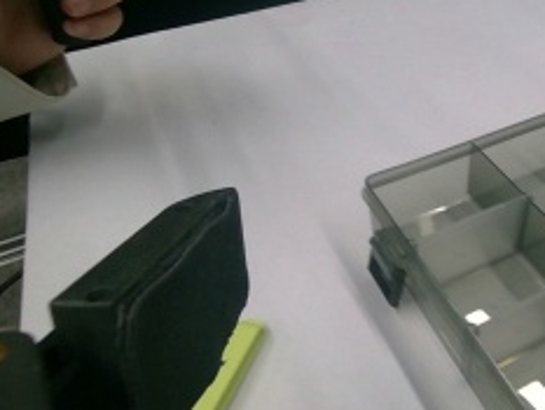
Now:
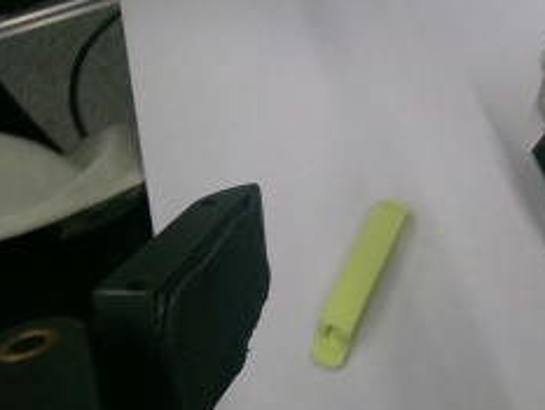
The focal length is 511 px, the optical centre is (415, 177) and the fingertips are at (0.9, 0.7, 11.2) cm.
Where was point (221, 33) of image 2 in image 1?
[115, 215]
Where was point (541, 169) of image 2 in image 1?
[375, 280]
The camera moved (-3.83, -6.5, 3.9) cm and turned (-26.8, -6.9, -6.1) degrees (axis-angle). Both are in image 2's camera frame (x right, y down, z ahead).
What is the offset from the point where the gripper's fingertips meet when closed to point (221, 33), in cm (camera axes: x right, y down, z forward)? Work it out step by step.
Match in image 1: (115, 215)
Lens distortion: small
Without the rotation = (115, 215) rotated by (26.8, 6.9, 6.1) degrees = (181, -61)
Disparity in y = -61 − 33 = -94 px
Pixels from centre = -61 − 177 = -238 px
Depth = (focal length × move down − pixels from centre × move ahead) ÷ disparity = (511 × (-6.5) − (-238) × 3.9) ÷ (-94) = (-3321.5 − (-928.2)) ÷ (-94) = -2393.3 ÷ (-94) = 25.5 cm
Right of the camera = (x − centre x) × depth ÷ focal length = (221 − 415) × 25.5 ÷ 511 = -9.7 cm
Down from the camera = (y − centre y) × depth ÷ focal length = (33 − 177) × 25.5 ÷ 511 = -7.2 cm
From the fingertips = (right, down, depth) − fingertips = (-9.7, -7.2, 25.5) − (0.9, 0.7, 11.2) = (-10.6, -7.9, 14.3) cm
Would closing now pinch that exact spot? no
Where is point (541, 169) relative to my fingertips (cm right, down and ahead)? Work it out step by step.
Match in image 1: (375, 280)
Lens distortion: small
Without the rotation = (375, 280) rotated by (26.8, 6.9, 6.1) degrees = (440, 35)
Disparity in y = 35 − 169 = -134 px
Pixels from centre = 35 − 177 = -142 px
Depth = (focal length × move down − pixels from centre × move ahead) ÷ disparity = (511 × (-6.5) − (-142) × 3.9) ÷ (-134) = (-3321.5 − (-553.8)) ÷ (-134) = -2767.7 ÷ (-134) = 20.7 cm
Right of the camera = (x − centre x) × depth ÷ focal length = (541 − 415) × 20.7 ÷ 511 = 5.1 cm
Down from the camera = (y − centre y) × depth ÷ focal length = (169 − 177) × 20.7 ÷ 511 = -0.3 cm
From the fingertips = (right, down, depth) − fingertips = (5.1, -0.3, 20.7) − (0.9, 0.7, 11.2) = (4.2, -1.0, 9.5) cm
Would closing now pinch that exact spot? no
